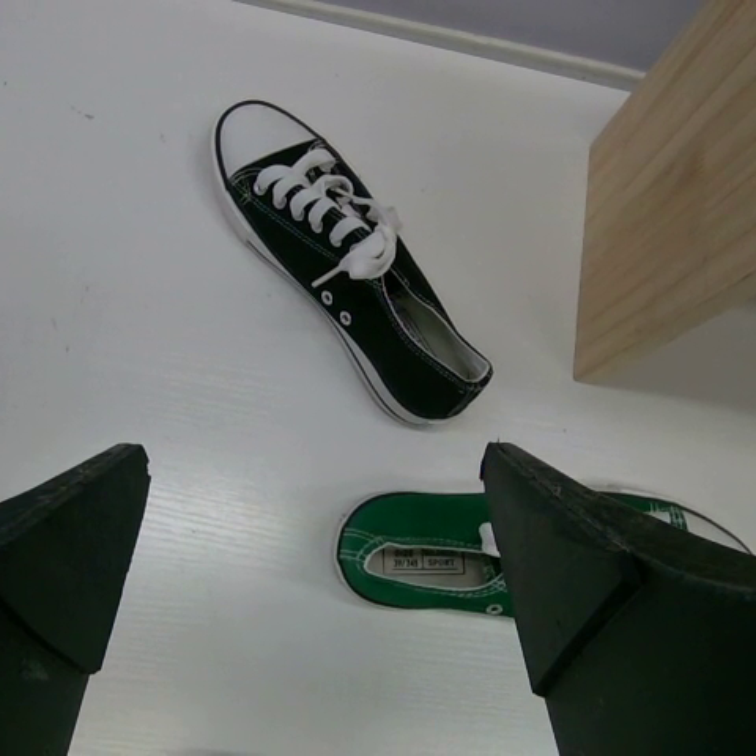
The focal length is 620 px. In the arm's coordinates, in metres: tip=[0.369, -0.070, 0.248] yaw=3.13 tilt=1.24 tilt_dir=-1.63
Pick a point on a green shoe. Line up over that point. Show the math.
Green shoe: at (413, 550)
Going straight down, the gripper lands at: (278, 546)
Offset right in the picture ≈ 0.066 m
Offset up in the picture ≈ -0.008 m
Picture right, in the arm's axes = (cos(yaw), sin(yaw)) = (cos(3.13), sin(3.13)) = (-1.000, 0.012)
Picture up, in the arm's axes = (-sin(yaw), cos(yaw)) = (-0.012, -1.000)
Move = offset right * picture right + offset up * picture up = 0.066 * (-1.000, 0.012) + (-0.008) * (-0.012, -1.000) = (-0.066, 0.009) m
Target = tip + move = (0.369, -0.070) + (-0.066, 0.009) = (0.303, -0.061) m
Length of the move = sqrt((-0.066)^2 + 0.009^2) = 0.067 m
Lined up already (within 0.02 m)? 0.067 >= 0.02, so no
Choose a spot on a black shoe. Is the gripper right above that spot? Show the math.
Black shoe: at (293, 197)
Going straight down, the gripper lands at: (278, 546)
Offset right in the picture ≈ 0.002 m
Offset up in the picture ≈ 0.195 m
Picture right, in the arm's axes = (cos(yaw), sin(yaw)) = (cos(3.13), sin(3.13)) = (-1.000, 0.012)
Picture up, in the arm's axes = (-sin(yaw), cos(yaw)) = (-0.012, -1.000)
Move = offset right * picture right + offset up * picture up = 0.002 * (-1.000, 0.012) + 0.195 * (-0.012, -1.000) = (-0.004, -0.195) m
Target = tip + move = (0.369, -0.070) + (-0.004, -0.195) = (0.365, -0.265) m
Length of the move = sqrt((-0.004)^2 + (-0.195)^2) = 0.195 m
Lined up (within 0.02 m)? 0.195 >= 0.02, so no
